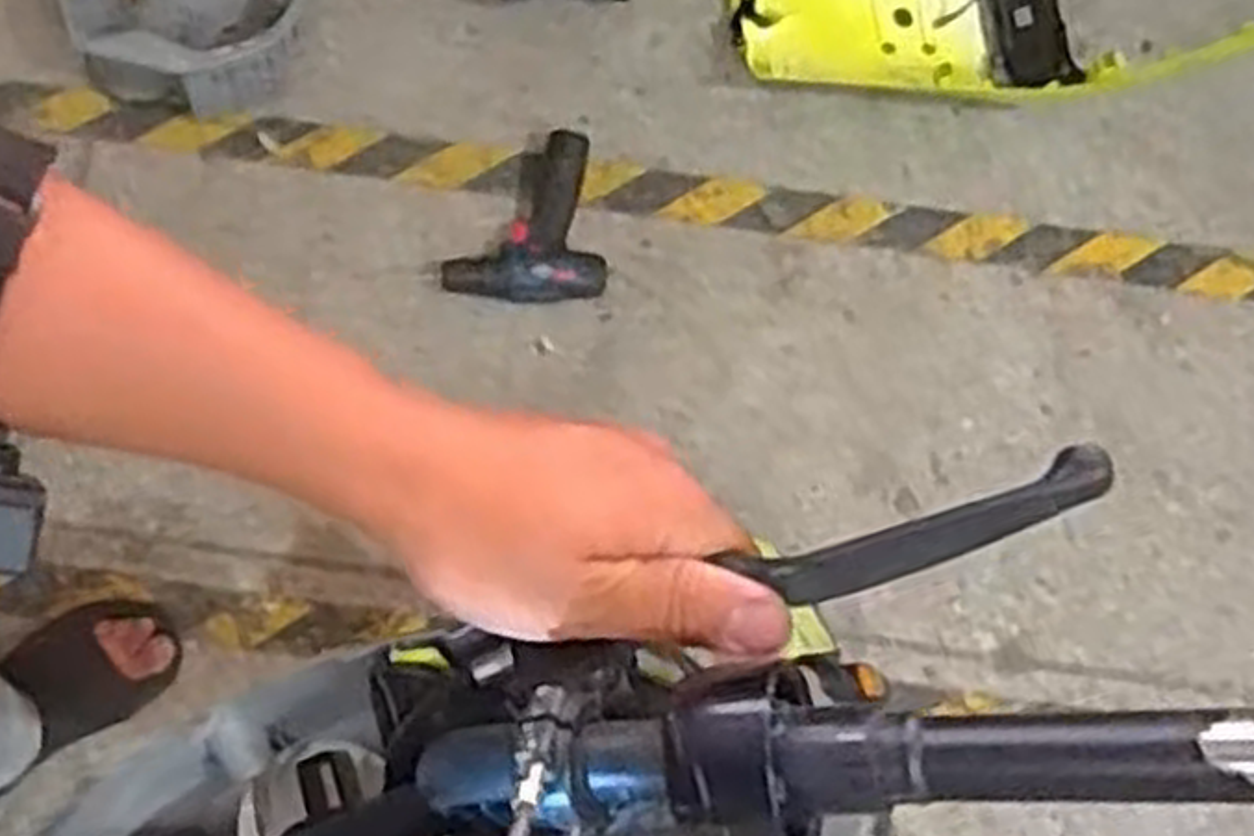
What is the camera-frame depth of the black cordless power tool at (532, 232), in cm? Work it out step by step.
Opposite edges: (551, 131), (551, 306)
Physical size across the line of sight: about 20.0 cm
Size in pixels = 306 - 131 = 175 px
Focal length: about 1340 px
Depth = focal length * physical size / size in pixels = 1340 * 20.0 / 175 = 153.1 cm
